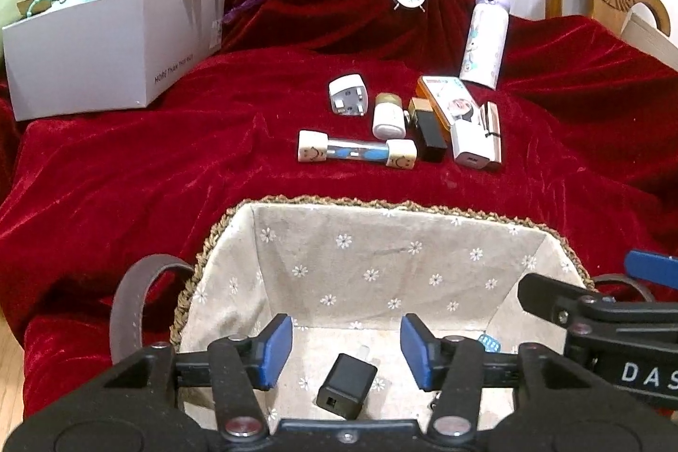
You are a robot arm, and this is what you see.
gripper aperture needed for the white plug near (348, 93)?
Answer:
That'd be about 3.7 cm.
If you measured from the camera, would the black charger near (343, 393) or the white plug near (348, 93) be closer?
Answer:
The black charger is nearer.
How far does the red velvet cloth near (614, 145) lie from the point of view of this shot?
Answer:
It's 34.6 cm away.
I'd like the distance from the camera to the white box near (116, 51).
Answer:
Looks like 23.9 cm.
